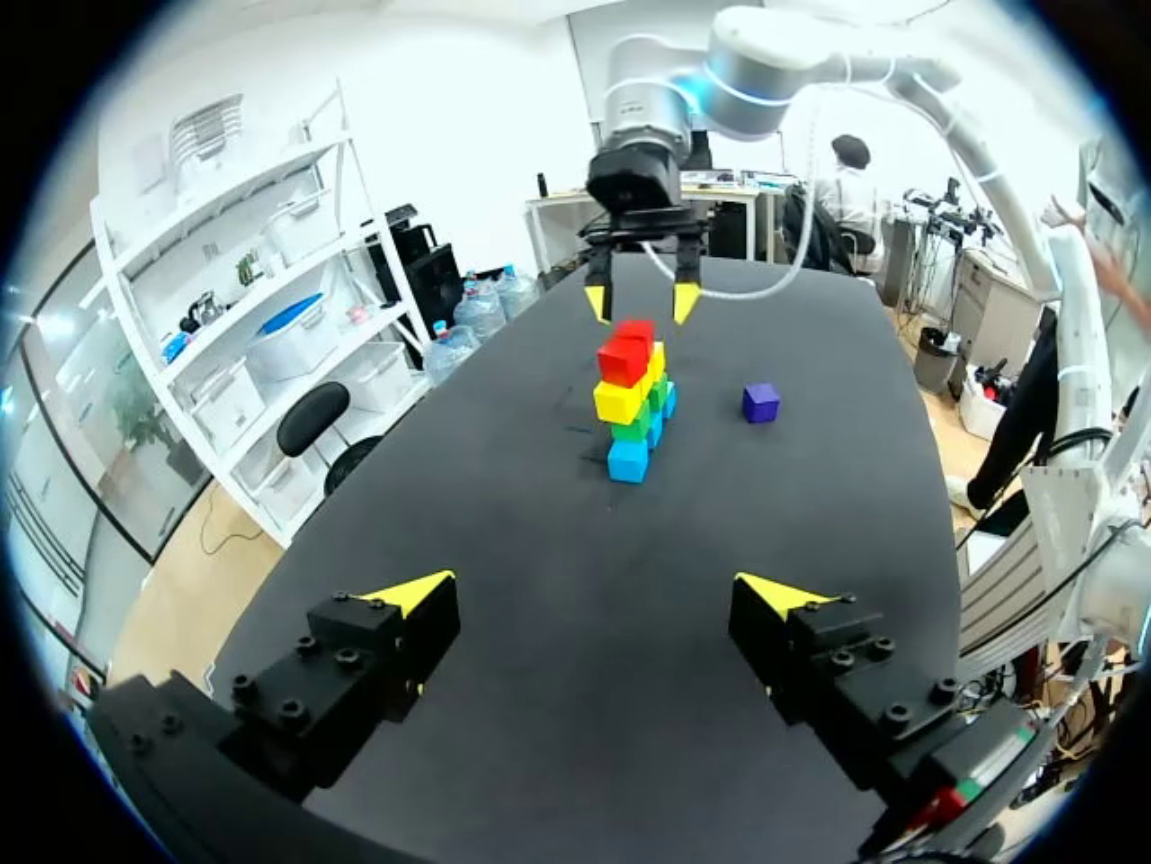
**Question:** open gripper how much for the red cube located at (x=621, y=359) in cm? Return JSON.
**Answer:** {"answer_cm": 4.1}

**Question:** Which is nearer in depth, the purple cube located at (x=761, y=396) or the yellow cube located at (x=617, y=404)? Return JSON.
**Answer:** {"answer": "yellow cube"}

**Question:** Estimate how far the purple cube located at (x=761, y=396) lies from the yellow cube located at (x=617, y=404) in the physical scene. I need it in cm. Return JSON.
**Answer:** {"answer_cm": 16.9}

